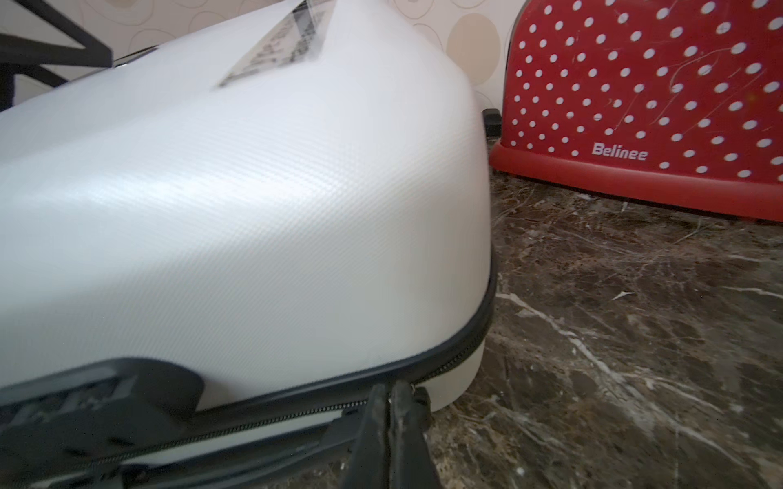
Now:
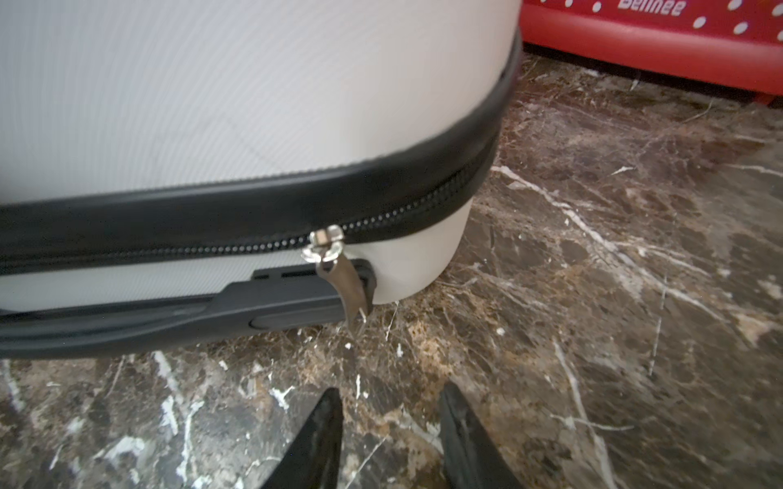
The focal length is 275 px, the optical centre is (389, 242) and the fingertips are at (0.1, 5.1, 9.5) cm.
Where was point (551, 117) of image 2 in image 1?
[551, 242]
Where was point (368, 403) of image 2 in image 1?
out of view
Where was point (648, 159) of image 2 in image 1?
[645, 283]
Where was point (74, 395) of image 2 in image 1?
out of view
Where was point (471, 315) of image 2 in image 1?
[492, 452]
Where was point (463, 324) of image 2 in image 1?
[485, 462]
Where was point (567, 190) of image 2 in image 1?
[572, 318]
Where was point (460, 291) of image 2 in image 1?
[481, 425]
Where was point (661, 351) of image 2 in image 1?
out of view
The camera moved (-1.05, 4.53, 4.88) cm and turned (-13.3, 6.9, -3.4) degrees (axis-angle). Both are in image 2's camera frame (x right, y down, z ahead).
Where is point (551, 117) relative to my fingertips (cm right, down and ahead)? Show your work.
In image 1: (551, 242)
Lens distortion: small, but non-square pixels can throw off triangulation
Depth ≈ 24.0 cm
Right of the camera ≈ 14.1 cm
Down from the camera ≈ -10.2 cm
Offset = (right, down, depth) - fingertips = (14.1, -10.2, 24.0) - (0.1, 5.1, 9.5) = (14.0, -15.3, 14.5) cm
Between the fingers? no
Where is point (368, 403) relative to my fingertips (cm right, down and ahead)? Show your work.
In image 1: out of view, so can't triangulate
Depth ≈ 14.1 cm
Right of the camera ≈ -1.1 cm
Down from the camera ≈ 7.7 cm
Offset = (right, down, depth) - fingertips = (-1.1, 7.7, 14.1) - (0.1, 5.1, 9.5) = (-1.2, 2.6, 4.6) cm
Between the fingers? no
